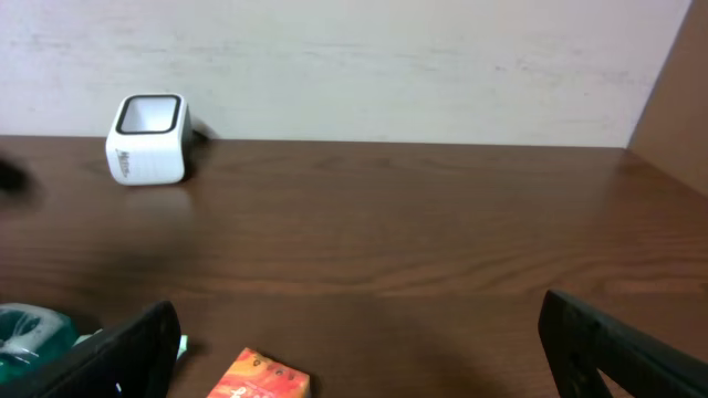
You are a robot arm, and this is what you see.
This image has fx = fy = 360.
- L/R of the orange packet w.r.t. gripper: left
- axial distance tip to the orange packet: 0.087 meters
- EE vertical move in image to aim at the orange packet: down
